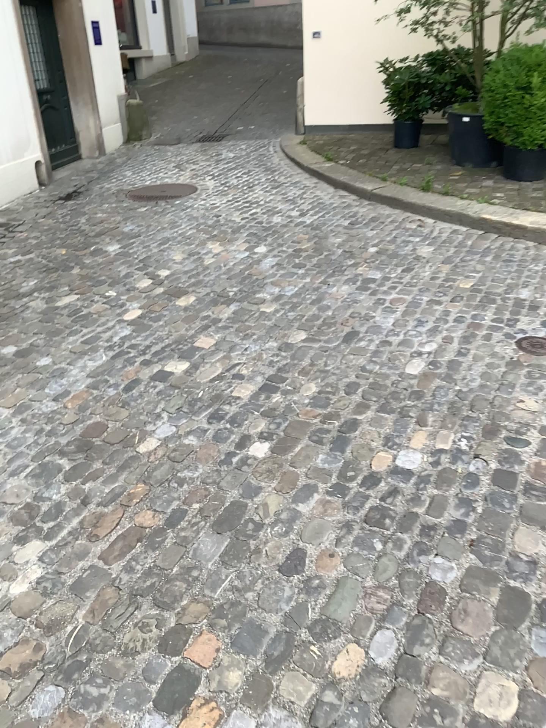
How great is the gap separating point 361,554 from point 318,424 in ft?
2.31

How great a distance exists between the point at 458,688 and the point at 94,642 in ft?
3.10

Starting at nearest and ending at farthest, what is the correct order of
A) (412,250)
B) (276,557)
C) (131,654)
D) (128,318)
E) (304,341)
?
1. (131,654)
2. (276,557)
3. (304,341)
4. (128,318)
5. (412,250)

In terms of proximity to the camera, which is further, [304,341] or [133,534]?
[304,341]

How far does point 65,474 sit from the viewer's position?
2268 millimetres

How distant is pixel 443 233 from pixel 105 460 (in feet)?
10.4

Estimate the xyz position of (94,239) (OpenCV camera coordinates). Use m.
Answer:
(-1.43, -0.94, 4.88)

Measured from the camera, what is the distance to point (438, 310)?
3348 mm

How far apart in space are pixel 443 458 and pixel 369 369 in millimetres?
682

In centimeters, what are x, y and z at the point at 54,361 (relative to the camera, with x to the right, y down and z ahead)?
(-111, 3, 308)

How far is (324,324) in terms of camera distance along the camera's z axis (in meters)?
3.27

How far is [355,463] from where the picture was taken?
2.23 metres

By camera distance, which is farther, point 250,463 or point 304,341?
point 304,341

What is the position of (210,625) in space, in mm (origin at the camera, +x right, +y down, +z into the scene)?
(-168, 736, 1658)

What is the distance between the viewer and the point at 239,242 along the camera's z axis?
4.48 metres

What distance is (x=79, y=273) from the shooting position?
14.0ft

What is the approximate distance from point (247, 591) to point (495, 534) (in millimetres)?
791

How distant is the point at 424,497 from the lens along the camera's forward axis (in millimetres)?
2055

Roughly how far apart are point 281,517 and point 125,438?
79 cm

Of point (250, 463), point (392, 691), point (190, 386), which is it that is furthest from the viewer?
point (190, 386)

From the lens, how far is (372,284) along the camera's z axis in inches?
147

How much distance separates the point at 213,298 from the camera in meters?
3.66

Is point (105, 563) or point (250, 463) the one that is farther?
point (250, 463)
